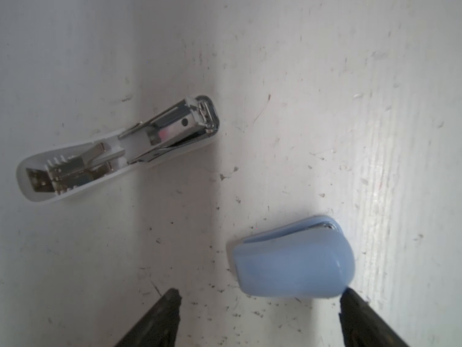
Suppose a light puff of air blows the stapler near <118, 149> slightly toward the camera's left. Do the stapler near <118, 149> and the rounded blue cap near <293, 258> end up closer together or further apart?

further apart

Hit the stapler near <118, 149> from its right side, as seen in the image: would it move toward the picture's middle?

no

